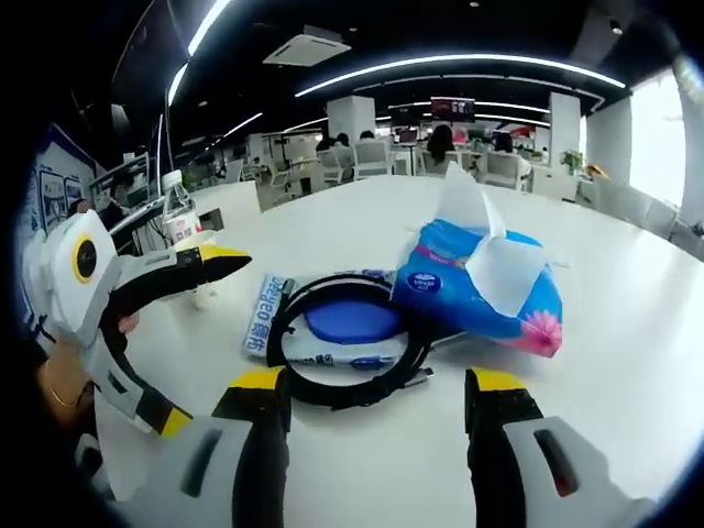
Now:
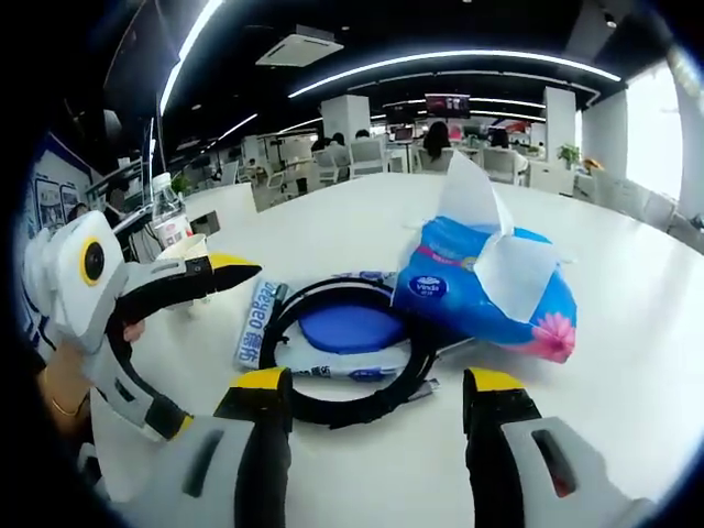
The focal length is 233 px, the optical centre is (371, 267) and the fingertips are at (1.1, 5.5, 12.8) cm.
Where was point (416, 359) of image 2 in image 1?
[412, 349]
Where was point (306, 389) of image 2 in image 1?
[310, 375]
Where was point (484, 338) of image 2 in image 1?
[476, 332]
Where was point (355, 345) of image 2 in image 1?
[356, 336]
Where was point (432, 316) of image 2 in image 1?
[429, 310]
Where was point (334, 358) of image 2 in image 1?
[337, 347]
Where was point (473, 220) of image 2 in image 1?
[467, 223]
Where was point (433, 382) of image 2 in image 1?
[428, 371]
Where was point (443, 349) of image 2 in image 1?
[438, 341]
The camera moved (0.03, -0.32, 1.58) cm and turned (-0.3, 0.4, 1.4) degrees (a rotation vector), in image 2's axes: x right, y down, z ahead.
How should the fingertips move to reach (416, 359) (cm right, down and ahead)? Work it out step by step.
Match in image 1: (412, 349)
Lens distortion: too large to triangulate
Depth by eye ≈ 14.2 cm
Right of the camera ≈ 2.9 cm
Down from the camera ≈ 6.0 cm
Offset = (right, down, depth) − fingertips = (2.9, 6.0, 14.2) − (1.1, 5.5, 12.8) = (1.8, 0.5, 1.4) cm
If I closed now, would that point be between the fingertips? maybe
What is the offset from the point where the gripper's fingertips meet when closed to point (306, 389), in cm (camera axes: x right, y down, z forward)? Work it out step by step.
Match in image 1: (310, 375)
Lens distortion: too large to triangulate
Depth by eye ≈ 14.9 cm
Right of the camera ≈ -4.8 cm
Down from the camera ≈ 9.0 cm
Offset = (right, down, depth) − fingertips = (-4.8, 9.0, 14.9) − (1.1, 5.5, 12.8) = (-5.9, 3.5, 2.1) cm
If I closed now, would that point be between the fingertips? no
